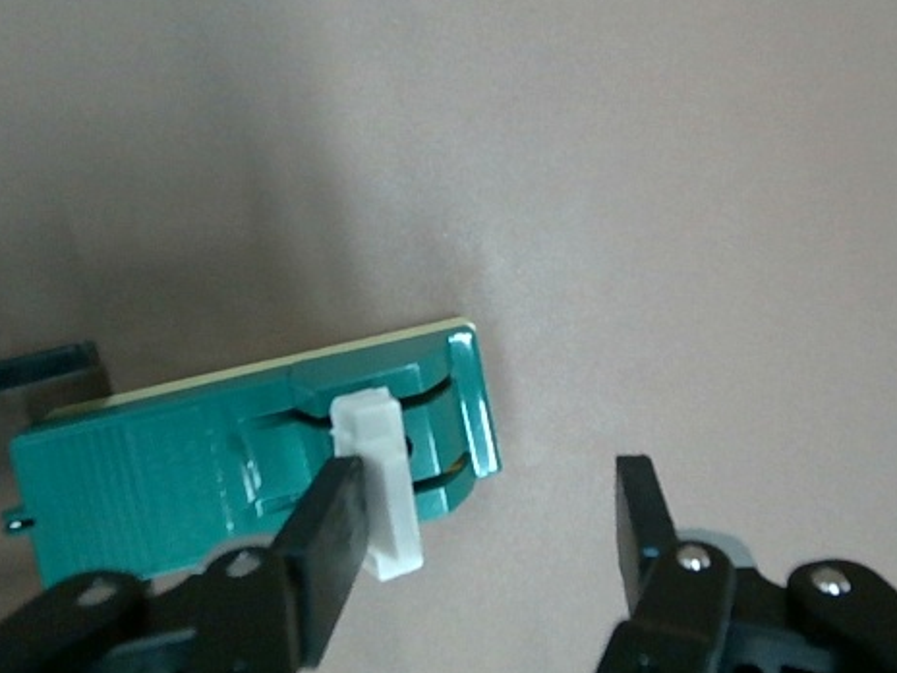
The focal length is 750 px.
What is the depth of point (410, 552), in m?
0.155
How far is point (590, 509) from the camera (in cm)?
24.7
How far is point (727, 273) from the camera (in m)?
0.259
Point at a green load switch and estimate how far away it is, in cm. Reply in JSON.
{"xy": [142, 480], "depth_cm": 18.6}
